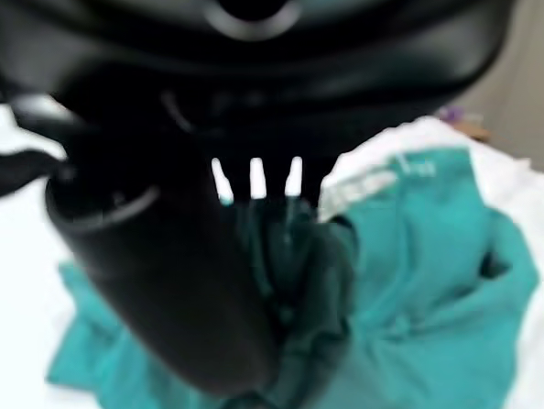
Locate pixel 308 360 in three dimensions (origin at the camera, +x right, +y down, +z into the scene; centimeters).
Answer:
(1.6, 6.8, 11.7)

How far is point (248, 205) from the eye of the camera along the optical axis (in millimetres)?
112

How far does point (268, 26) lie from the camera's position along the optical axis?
42 millimetres

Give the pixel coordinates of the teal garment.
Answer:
(416, 290)

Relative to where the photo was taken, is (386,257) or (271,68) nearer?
(271,68)

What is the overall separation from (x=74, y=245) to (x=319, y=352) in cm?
10.5

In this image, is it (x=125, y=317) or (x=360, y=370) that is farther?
(x=360, y=370)

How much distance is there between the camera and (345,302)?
125 mm

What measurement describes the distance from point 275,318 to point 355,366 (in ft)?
0.141

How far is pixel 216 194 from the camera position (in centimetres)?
6.5

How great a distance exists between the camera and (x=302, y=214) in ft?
0.376

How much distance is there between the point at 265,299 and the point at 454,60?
0.311 feet

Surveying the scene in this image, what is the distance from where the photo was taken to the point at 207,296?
0.206ft

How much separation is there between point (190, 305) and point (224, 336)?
0.016 meters

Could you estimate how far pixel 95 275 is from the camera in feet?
0.182

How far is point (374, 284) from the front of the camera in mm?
143

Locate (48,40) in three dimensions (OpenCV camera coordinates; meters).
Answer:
(-0.034, -0.025, 0.044)

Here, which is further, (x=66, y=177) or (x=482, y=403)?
(x=482, y=403)
